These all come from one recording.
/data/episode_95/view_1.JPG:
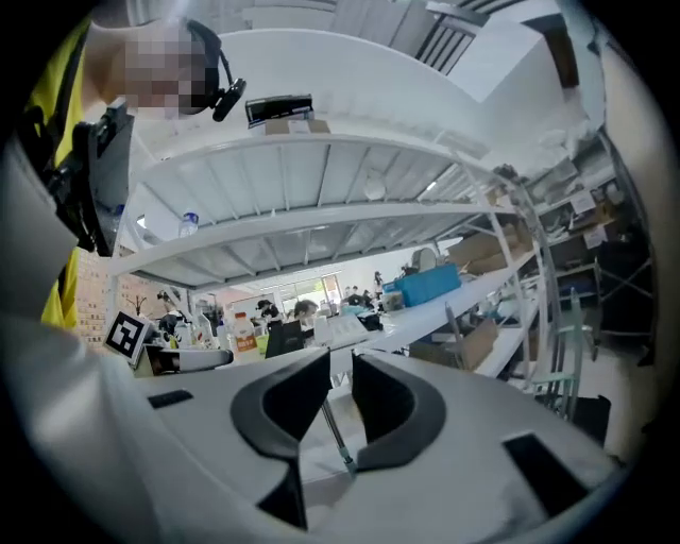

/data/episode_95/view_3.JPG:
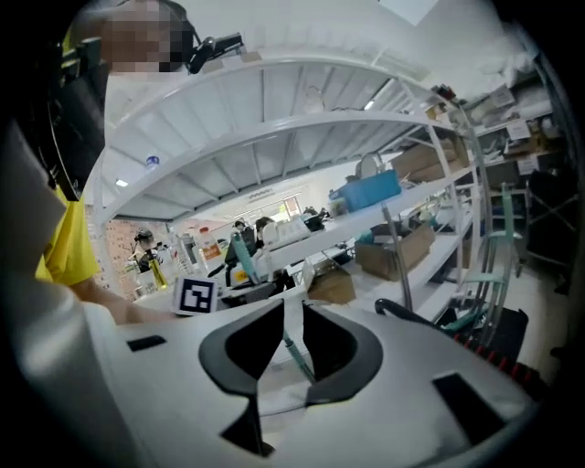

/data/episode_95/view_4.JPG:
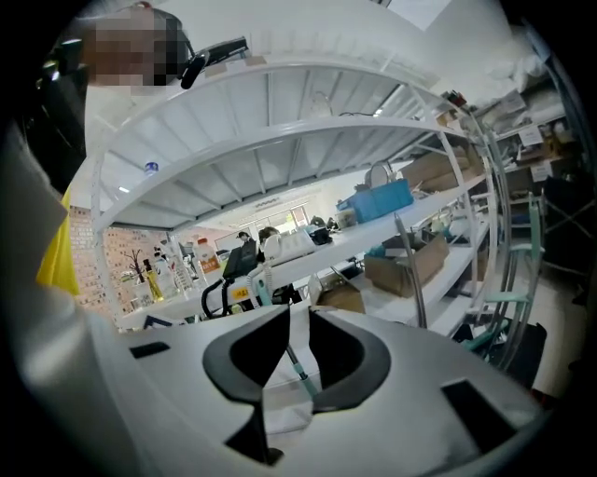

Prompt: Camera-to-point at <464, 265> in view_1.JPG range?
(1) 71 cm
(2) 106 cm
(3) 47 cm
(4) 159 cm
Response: (2) 106 cm

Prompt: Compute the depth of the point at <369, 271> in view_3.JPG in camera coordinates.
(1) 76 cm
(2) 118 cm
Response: (1) 76 cm

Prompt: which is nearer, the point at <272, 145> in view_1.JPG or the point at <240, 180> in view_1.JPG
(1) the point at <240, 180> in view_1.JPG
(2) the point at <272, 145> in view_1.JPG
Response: (2) the point at <272, 145> in view_1.JPG

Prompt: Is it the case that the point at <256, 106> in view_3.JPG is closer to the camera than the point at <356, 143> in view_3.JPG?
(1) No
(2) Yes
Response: (2) Yes

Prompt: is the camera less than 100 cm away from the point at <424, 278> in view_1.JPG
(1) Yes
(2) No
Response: (1) Yes

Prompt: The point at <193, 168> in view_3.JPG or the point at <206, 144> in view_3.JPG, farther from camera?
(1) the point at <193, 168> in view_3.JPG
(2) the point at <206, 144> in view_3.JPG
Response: (1) the point at <193, 168> in view_3.JPG

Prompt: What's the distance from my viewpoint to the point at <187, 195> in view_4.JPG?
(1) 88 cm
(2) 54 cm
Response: (2) 54 cm

